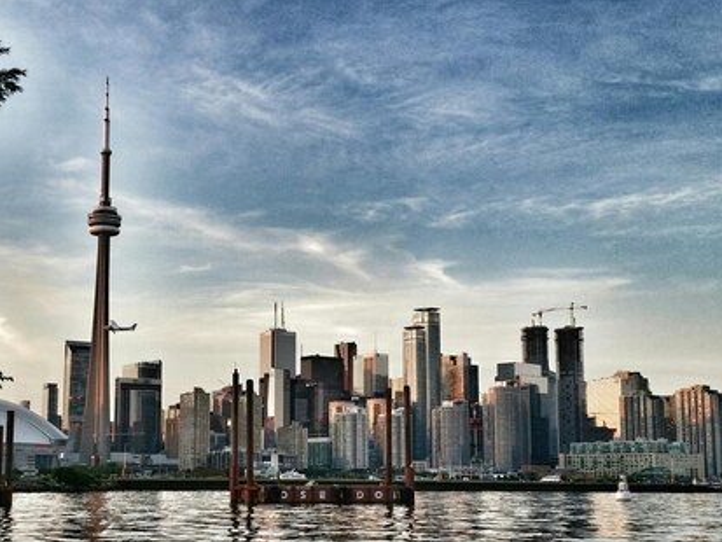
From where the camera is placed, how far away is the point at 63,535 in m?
54.4

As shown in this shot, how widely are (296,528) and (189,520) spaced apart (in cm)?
1539

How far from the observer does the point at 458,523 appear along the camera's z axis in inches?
2966

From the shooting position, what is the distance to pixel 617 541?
5781 centimetres

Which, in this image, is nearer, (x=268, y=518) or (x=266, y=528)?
(x=266, y=528)

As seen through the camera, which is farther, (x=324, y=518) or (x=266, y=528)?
(x=324, y=518)

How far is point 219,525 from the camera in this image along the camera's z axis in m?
68.0

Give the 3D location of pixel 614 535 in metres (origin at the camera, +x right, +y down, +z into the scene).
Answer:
(14.10, 14.77, 63.40)

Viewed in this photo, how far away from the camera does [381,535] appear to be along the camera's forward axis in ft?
187

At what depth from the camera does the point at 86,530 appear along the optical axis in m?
60.0

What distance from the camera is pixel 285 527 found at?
214 ft

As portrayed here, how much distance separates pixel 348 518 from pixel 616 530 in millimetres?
18164

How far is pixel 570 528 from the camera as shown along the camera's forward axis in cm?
7169

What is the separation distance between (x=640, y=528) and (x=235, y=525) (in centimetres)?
2625

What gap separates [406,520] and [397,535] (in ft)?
68.0

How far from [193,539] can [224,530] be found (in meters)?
8.80

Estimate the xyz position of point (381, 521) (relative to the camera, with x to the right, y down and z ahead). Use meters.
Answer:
(1.36, 16.38, 73.35)

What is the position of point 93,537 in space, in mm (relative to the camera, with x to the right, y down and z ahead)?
(-12925, 12896, 53511)

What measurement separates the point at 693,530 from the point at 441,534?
19.2m

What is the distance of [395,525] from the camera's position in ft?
227
